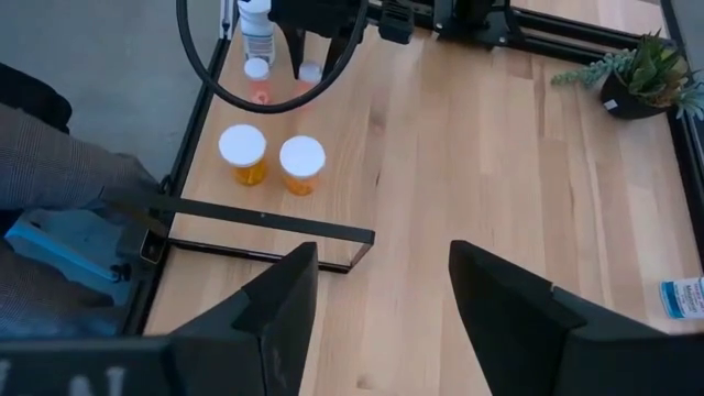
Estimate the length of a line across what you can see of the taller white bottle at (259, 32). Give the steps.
Physical span ≈ 3.6 cm
Edges: (243, 34), (273, 31)
Span in the image = √((273 − 243)² + (34 − 31)²) = 30 px
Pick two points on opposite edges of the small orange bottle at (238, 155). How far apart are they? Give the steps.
Physical span ≈ 4.0 cm
Edges: (221, 156), (263, 154)
Span in the image = √((263 − 221)² + (156 − 154)²) = 42 px
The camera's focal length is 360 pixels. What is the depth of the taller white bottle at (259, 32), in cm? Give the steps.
Distance = focal length × physical span ÷ span in the image = 360 × 3.6 ÷ 30 = 43.2 cm
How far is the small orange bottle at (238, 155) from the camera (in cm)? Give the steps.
Distance = focal length × physical span ÷ span in the image = 360 × 4.0 ÷ 42 = 34.3 cm
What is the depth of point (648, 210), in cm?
52.8
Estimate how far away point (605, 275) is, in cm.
48.1
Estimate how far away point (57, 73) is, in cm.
143.3
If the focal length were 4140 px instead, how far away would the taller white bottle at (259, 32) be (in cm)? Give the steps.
Distance = focal length × physical span ÷ span in the image = 4140 × 3.6 ÷ 30 = 496.8 cm
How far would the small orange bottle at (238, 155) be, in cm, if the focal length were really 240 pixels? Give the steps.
Distance = focal length × physical span ÷ span in the image = 240 × 4.0 ÷ 42 = 22.9 cm
